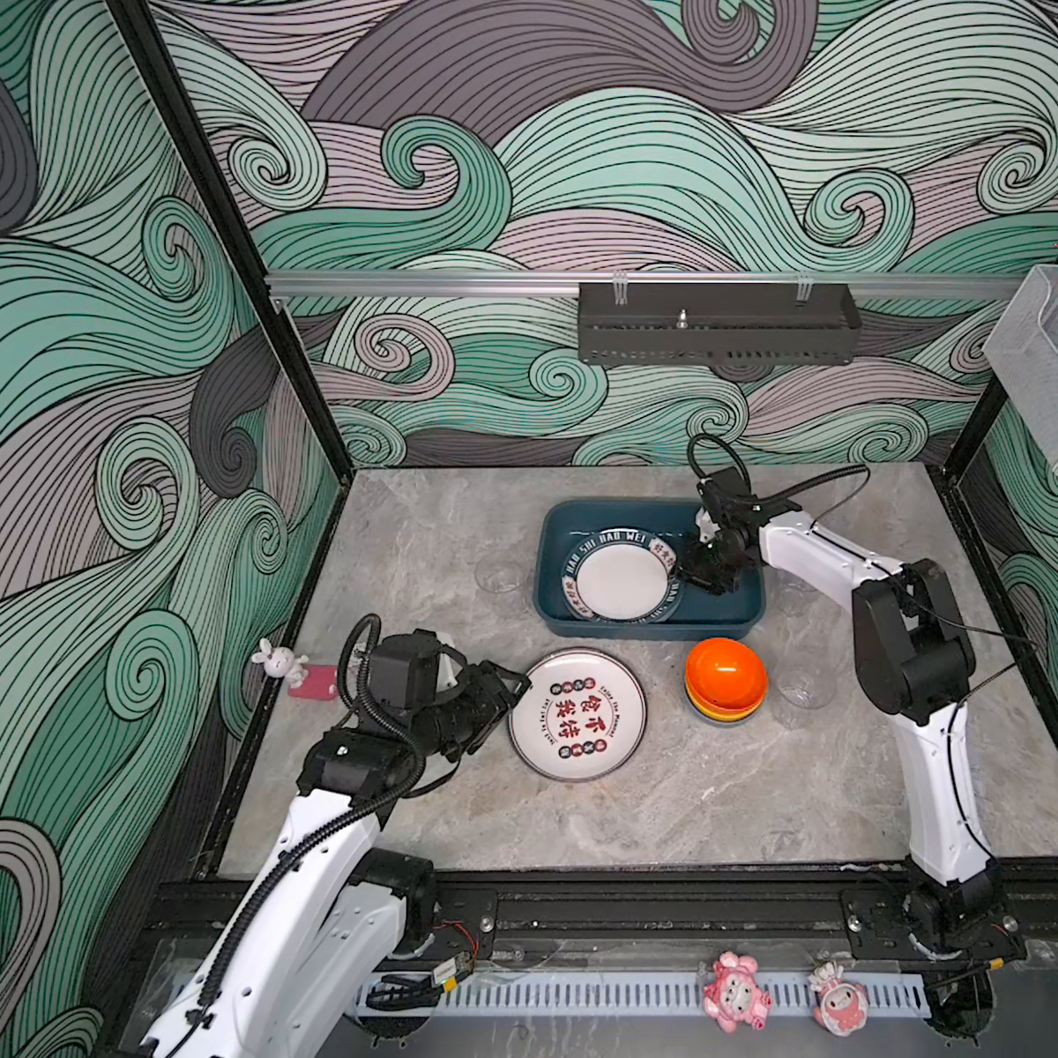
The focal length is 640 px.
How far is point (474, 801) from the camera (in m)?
0.846
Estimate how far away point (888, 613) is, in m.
0.584
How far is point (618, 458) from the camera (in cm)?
127.0
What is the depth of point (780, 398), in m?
1.185
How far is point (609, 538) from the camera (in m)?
1.100
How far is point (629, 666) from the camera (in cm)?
97.2
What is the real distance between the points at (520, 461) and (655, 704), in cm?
56.7
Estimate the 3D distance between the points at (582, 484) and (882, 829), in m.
0.746
